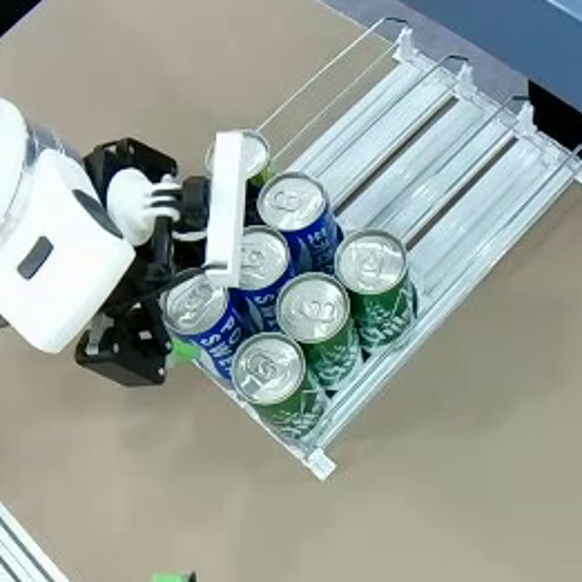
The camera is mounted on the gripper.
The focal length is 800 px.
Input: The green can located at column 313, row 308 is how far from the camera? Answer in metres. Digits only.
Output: 0.552
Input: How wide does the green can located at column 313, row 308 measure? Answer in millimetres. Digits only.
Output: 40
